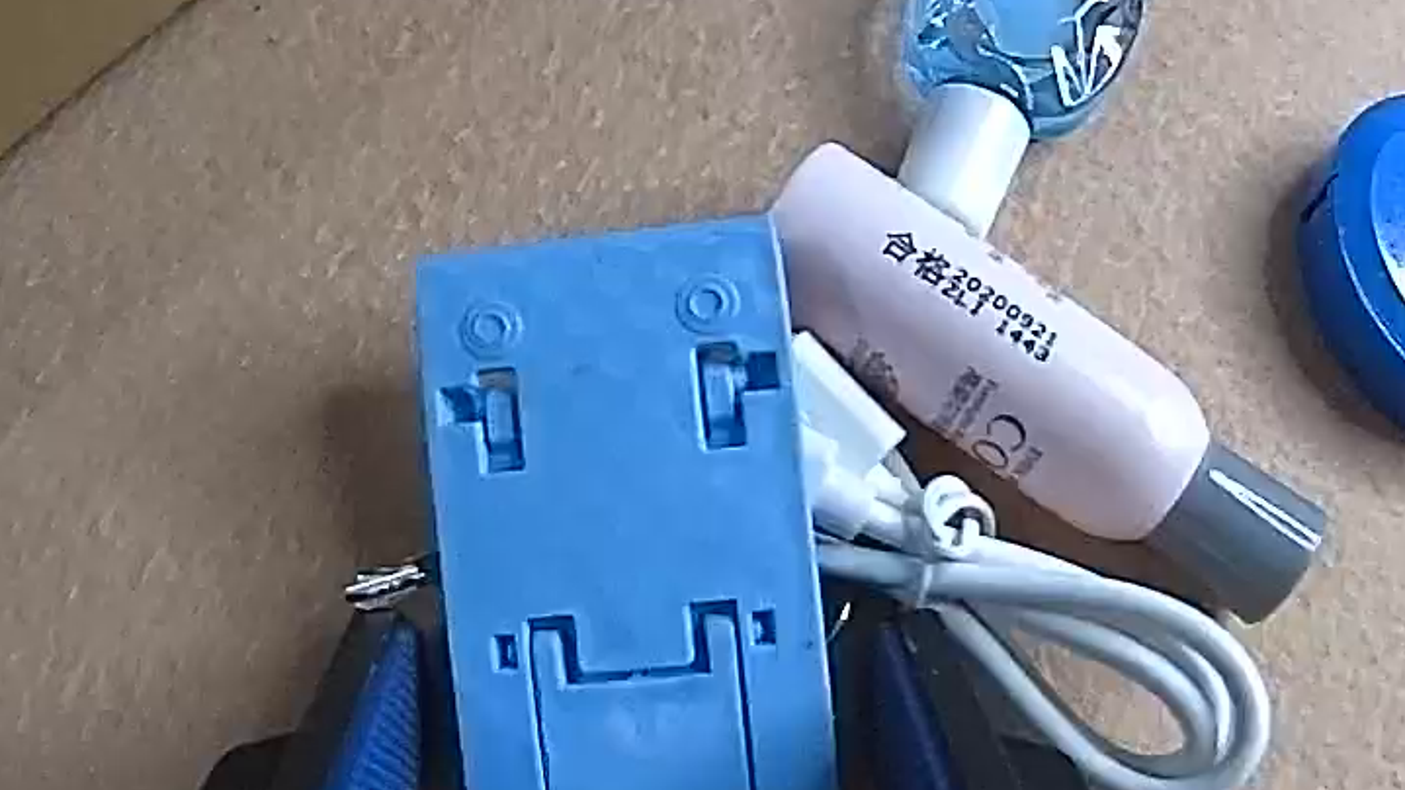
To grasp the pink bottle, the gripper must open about 0.02 meters.
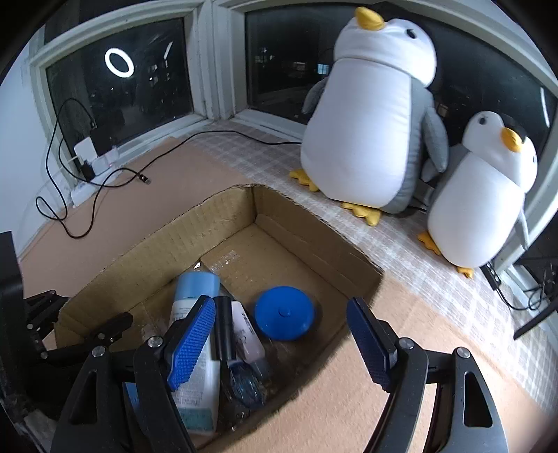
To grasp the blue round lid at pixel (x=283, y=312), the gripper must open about 0.05 meters.
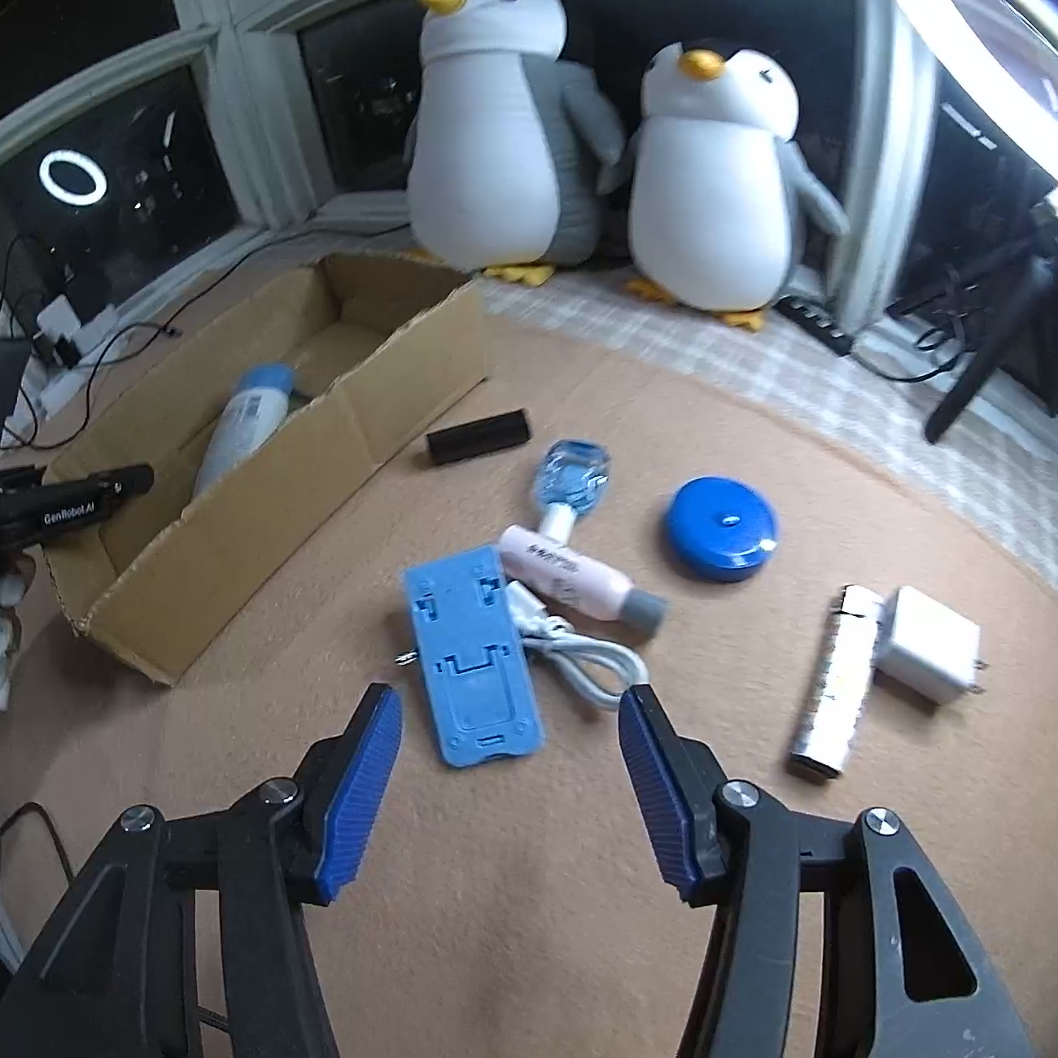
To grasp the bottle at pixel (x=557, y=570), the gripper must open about 0.02 meters.
